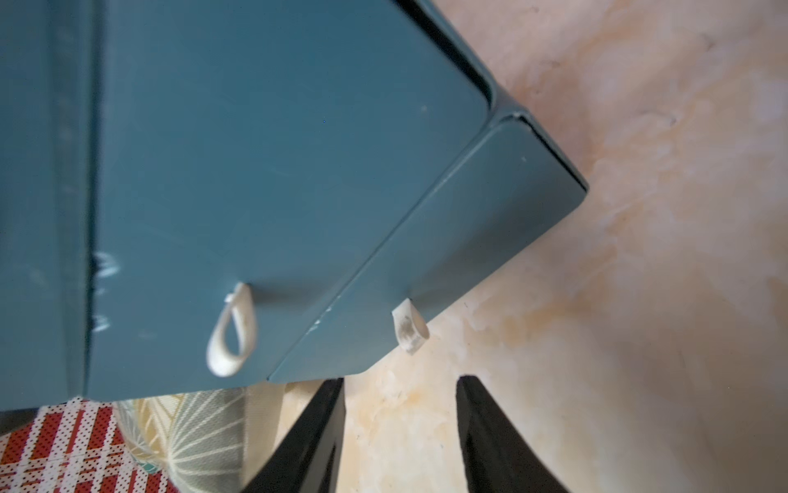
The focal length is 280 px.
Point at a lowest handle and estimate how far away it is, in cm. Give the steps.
Pixel: (409, 325)
Edge pixels: (394, 308), (421, 346)
Apparent span = √((421 − 394)² + (346 − 308)²) = 47 px
Actual span ≈ 2.2 cm
Distance from the camera = focal length × actual span / apparent span = 280 × 2.2 / 47 = 13.1 cm
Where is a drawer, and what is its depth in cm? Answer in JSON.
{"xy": [256, 171], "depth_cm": 6.5}
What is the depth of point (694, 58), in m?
0.104
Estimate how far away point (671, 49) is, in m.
0.110
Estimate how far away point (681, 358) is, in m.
0.093
